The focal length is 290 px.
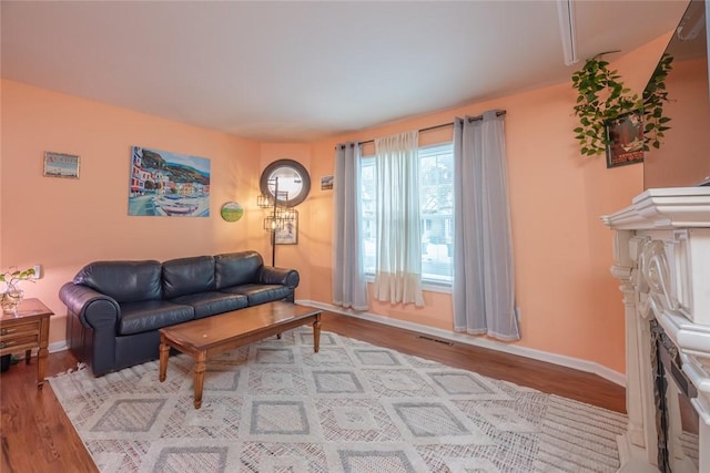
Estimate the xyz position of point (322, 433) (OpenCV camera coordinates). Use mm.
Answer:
(-188, 1133, 1675)

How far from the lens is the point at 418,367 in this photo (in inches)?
97.8

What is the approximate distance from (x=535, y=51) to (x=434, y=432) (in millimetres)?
2705

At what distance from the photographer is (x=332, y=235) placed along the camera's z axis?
168 inches

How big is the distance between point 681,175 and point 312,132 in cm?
365

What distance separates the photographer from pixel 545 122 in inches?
105

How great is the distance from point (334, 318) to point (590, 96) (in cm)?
342

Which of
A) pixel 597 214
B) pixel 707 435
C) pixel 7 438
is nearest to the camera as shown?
pixel 707 435

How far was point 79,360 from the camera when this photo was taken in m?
2.51

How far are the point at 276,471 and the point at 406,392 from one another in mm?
1015

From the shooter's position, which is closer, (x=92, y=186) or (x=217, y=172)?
(x=92, y=186)

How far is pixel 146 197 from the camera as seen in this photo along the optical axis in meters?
3.40

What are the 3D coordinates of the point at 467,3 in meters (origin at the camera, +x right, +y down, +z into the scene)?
(0.67, -1.38, 1.73)

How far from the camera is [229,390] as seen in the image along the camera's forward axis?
2088 millimetres

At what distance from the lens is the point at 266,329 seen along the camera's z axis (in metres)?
2.26

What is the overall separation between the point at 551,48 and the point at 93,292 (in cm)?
404

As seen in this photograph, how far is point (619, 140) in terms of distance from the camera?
7.31ft

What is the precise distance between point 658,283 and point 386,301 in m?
2.91

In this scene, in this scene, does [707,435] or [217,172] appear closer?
[707,435]

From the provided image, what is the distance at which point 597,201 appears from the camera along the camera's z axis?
239cm

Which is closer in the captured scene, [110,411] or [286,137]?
[110,411]

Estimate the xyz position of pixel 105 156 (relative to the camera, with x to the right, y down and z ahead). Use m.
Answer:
(-2.65, -0.85, 3.10)

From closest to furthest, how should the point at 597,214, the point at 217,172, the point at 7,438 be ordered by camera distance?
the point at 7,438 → the point at 597,214 → the point at 217,172
